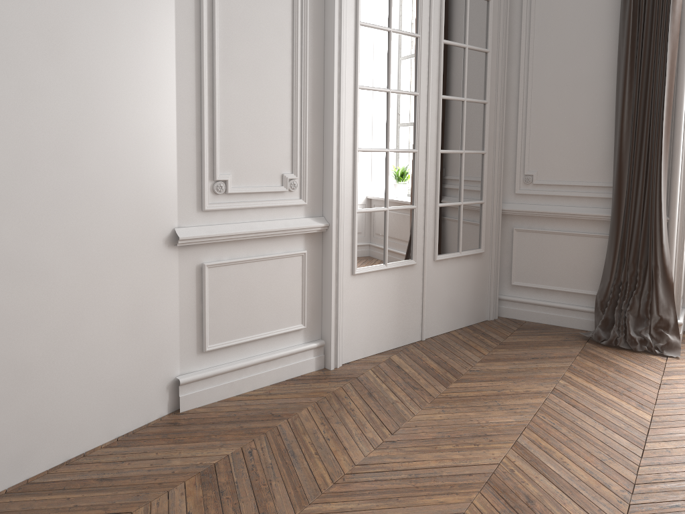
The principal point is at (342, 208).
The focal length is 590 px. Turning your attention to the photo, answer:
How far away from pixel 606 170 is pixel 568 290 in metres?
0.84

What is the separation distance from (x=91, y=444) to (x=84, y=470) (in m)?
0.16

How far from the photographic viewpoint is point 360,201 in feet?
10.6

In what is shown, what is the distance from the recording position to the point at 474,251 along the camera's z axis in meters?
3.96

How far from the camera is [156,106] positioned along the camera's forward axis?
96.3 inches

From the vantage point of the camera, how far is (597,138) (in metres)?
3.85

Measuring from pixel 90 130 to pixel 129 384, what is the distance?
3.38ft

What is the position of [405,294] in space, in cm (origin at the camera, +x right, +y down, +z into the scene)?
(37, 51, 354)

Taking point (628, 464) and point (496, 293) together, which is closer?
point (628, 464)

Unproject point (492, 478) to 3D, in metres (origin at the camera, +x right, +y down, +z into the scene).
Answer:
(0.53, 0.96, 2.11)

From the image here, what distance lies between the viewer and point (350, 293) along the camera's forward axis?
10.6 ft

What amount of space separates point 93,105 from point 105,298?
74 cm

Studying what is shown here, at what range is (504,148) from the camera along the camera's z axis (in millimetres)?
4173

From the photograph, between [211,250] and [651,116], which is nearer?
[211,250]

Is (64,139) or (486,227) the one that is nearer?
(64,139)

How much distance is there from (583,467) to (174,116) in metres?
2.13

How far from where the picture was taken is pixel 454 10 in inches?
144

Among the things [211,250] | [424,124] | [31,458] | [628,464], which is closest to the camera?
[31,458]

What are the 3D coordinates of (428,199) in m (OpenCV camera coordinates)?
(0.52, -0.06, 3.60)

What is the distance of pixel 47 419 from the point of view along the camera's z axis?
2118 millimetres

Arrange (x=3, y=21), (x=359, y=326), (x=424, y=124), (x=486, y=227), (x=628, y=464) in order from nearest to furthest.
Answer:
1. (x=3, y=21)
2. (x=628, y=464)
3. (x=359, y=326)
4. (x=424, y=124)
5. (x=486, y=227)

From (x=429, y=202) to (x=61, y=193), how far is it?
2.16 m

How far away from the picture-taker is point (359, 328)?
3.30 meters
